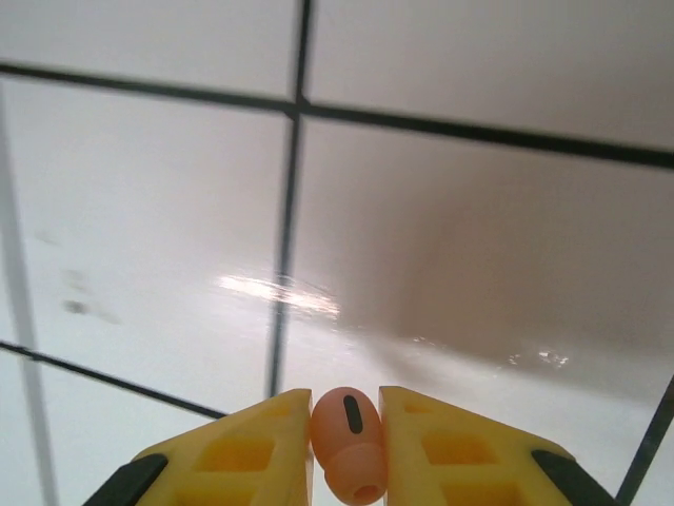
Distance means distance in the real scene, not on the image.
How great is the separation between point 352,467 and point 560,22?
0.315 ft

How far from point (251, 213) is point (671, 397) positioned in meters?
0.11

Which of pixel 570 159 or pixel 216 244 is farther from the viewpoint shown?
pixel 216 244

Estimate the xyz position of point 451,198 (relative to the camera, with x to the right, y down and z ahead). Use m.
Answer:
(0.027, -0.014, 0.097)

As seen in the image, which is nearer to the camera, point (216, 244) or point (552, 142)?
point (552, 142)

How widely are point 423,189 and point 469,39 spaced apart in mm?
33

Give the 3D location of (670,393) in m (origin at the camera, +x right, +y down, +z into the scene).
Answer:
(0.079, 0.032, 0.097)

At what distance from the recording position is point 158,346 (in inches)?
5.40

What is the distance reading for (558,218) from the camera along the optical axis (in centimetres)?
9.2

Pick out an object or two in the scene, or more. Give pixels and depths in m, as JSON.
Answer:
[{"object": "table", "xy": [474, 211], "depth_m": 0.097}]

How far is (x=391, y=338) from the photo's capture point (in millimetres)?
113

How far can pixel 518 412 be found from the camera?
4.30 inches

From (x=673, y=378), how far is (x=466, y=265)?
0.178 ft

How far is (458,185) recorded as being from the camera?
96mm

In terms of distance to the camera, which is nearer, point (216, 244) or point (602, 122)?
point (602, 122)

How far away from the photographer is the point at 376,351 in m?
0.12

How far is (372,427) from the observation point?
0.283 ft

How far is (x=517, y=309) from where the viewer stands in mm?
101
